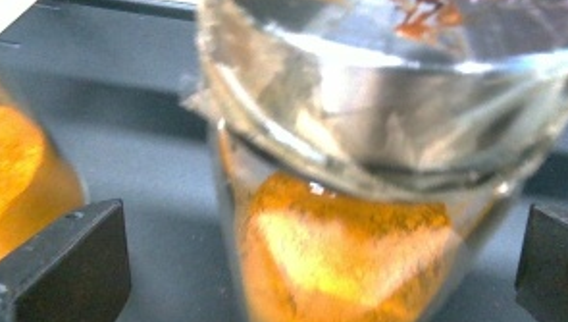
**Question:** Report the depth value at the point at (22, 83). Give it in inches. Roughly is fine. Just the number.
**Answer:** 8

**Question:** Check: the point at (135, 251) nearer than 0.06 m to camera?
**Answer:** no

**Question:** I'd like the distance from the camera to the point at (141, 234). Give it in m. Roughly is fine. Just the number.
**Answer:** 0.15

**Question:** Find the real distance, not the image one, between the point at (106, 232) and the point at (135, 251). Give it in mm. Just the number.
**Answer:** 66

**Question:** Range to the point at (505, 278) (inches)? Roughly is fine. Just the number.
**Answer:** 5

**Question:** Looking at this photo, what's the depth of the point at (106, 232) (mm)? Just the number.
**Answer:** 83

